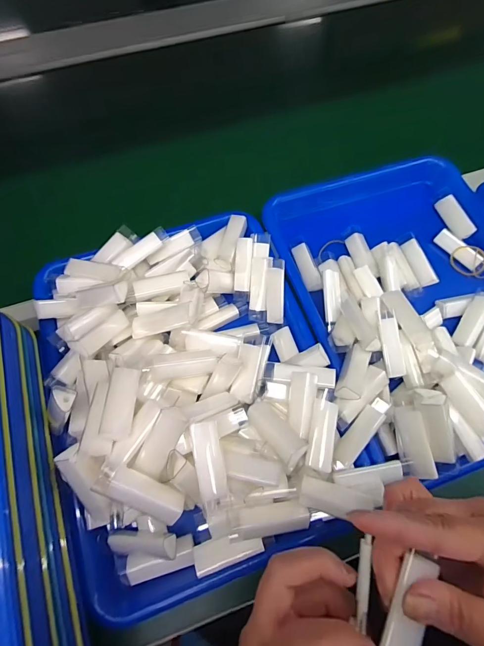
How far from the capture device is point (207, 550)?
0.923ft

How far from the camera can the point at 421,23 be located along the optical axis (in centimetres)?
142.3

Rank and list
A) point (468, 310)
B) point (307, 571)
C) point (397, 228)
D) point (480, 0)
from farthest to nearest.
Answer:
point (480, 0) → point (397, 228) → point (468, 310) → point (307, 571)

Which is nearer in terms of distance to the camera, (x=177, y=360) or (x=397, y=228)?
(x=177, y=360)

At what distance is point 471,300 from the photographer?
1.232ft

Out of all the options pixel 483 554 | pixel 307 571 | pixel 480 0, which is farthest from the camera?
pixel 480 0

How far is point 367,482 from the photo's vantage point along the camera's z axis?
291mm

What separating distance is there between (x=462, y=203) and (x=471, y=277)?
0.092m

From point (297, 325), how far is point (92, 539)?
25.3 centimetres

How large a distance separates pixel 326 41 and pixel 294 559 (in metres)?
1.814

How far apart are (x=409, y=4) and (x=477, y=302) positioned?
1617 millimetres

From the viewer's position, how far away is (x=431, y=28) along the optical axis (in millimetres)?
1436

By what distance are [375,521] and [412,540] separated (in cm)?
1.8

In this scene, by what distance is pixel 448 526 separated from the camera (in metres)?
0.179

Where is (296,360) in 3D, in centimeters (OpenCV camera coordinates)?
(5.3, 3.7, 34.8)

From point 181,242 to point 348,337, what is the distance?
7.92 inches

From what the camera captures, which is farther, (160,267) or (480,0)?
(480,0)

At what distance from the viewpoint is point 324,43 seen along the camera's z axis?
4.797 ft

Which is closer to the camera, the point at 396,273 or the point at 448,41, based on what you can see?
the point at 396,273

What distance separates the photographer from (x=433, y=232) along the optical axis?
16.85 inches

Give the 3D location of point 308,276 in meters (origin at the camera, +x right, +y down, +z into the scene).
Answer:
(0.073, -0.051, 0.394)

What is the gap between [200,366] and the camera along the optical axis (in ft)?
1.064

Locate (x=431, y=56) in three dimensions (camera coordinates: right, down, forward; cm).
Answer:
(79.3, -111.1, 150.7)
